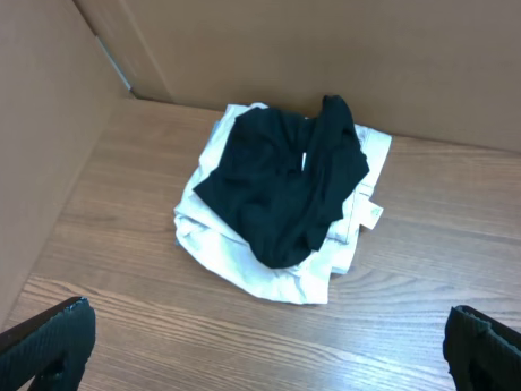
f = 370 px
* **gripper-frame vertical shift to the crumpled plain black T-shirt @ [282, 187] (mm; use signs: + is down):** 147
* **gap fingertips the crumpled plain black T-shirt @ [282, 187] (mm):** 405
